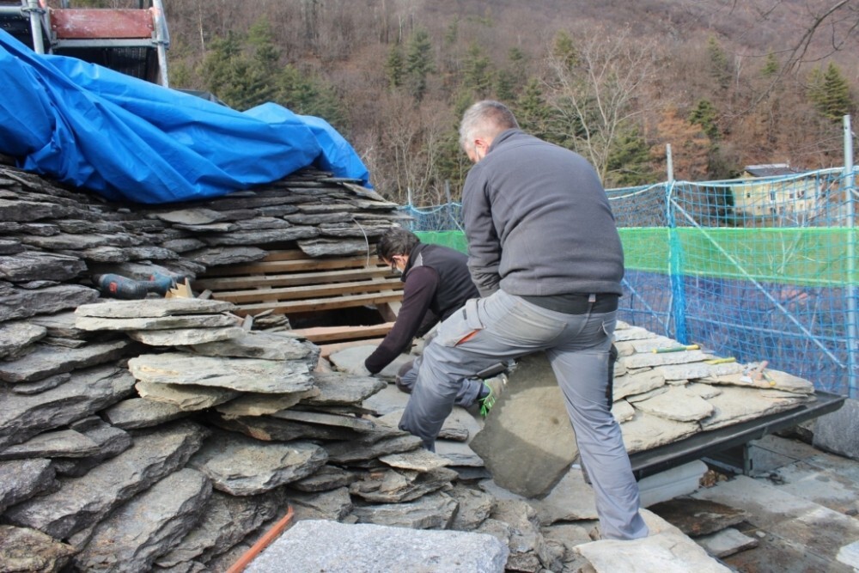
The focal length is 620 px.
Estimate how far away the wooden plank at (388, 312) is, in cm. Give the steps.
Endpoints: (376, 305), (401, 305)
Real size ~ 24.0 cm
Apparent size = 401 - 376 = 25 px
Distance from the camera = focal length * real size / apparent size = 620 * 24.0 / 25 = 595.2 cm
